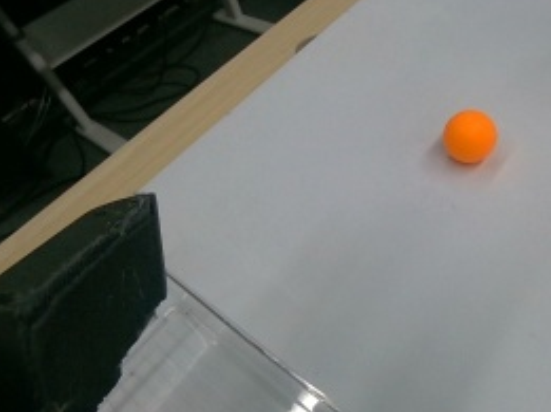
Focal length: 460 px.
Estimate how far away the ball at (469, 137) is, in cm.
34.3
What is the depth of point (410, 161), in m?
0.381
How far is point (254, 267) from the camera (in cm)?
34.1
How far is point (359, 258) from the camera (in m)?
0.329
